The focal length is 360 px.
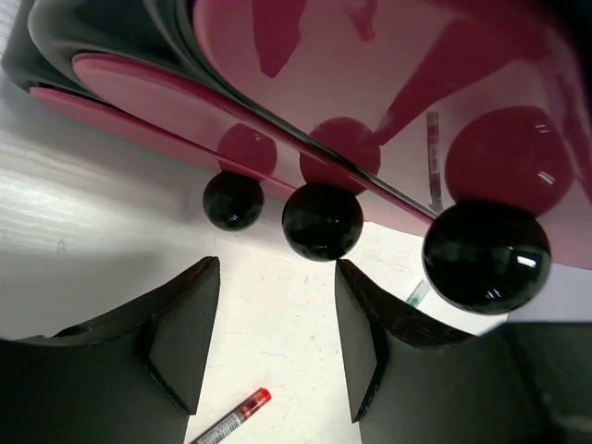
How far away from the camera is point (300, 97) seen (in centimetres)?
6.6

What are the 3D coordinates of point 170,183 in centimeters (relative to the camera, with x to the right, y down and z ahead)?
(-6.3, -2.2, 19.3)

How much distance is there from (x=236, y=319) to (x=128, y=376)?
177 millimetres

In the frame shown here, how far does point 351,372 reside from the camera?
4.17 inches

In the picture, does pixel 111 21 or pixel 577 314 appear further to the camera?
pixel 577 314

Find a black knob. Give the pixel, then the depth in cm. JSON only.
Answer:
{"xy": [321, 222], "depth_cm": 12.9}

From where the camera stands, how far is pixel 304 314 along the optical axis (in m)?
0.287

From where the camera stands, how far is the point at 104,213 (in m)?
0.173

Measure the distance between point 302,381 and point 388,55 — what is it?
0.295 meters

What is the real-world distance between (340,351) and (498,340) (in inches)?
12.25

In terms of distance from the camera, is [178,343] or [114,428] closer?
[114,428]

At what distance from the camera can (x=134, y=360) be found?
0.070 metres

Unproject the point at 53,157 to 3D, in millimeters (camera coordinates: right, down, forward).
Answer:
(-102, -29, 155)

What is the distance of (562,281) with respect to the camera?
69.2 centimetres

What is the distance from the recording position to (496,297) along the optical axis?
0.291 ft

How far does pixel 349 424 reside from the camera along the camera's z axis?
0.365 meters

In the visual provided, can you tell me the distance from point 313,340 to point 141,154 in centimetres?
20.1

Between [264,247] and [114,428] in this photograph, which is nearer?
[114,428]
